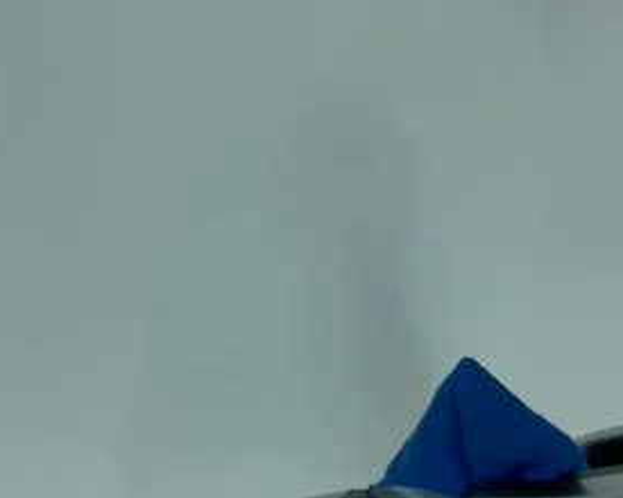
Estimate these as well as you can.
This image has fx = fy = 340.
<question>What's the camera's distance to the cloth at (476, 438) (inches)?</question>
<answer>3.8 inches.</answer>
<question>Give me the depth of the surface at (354, 182). I need it in inches.</question>
<answer>19.6 inches.</answer>
<question>Is it the surface at (320, 245) or the surface at (474, 23) that's farther from the camera?</question>
<answer>The surface at (474, 23).</answer>
